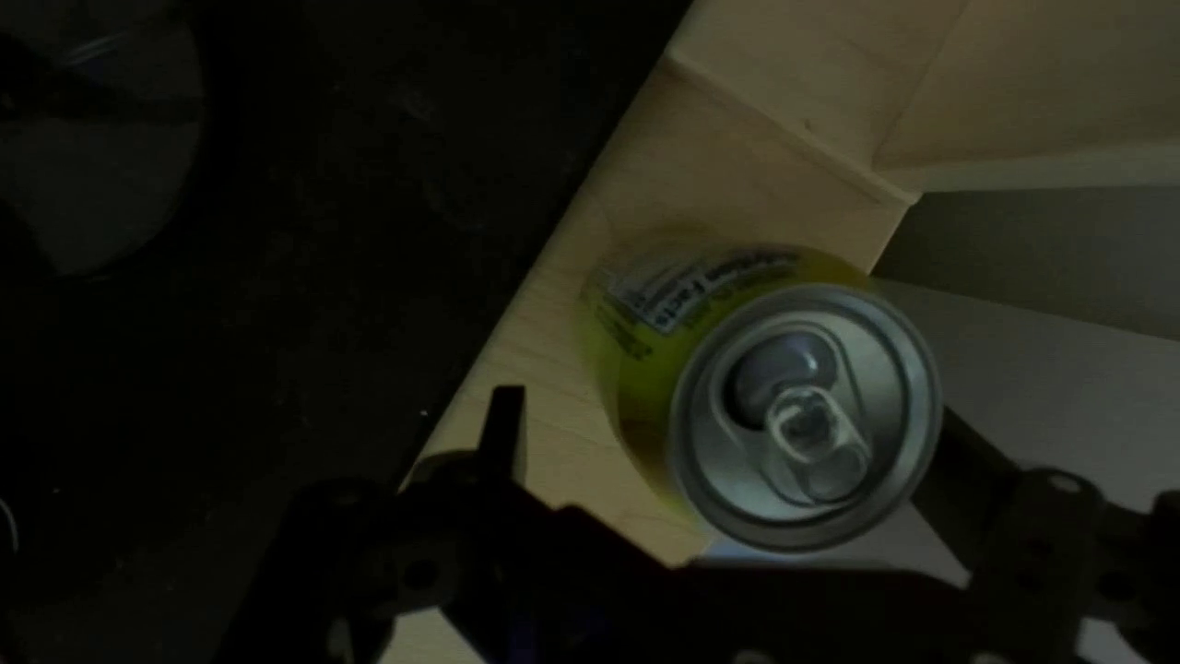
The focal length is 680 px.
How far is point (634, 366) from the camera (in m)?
0.138
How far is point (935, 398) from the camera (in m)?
0.123
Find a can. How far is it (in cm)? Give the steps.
Pixel: (763, 370)
Edges: (627, 449), (900, 313)
Size in the image = √((900 − 627)² + (449 − 313)²) = 305 px
Real size ≈ 5.8 cm
Depth = focal length × real size / size in the image = 680 × 5.8 / 305 = 12.9 cm
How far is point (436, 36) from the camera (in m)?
0.210
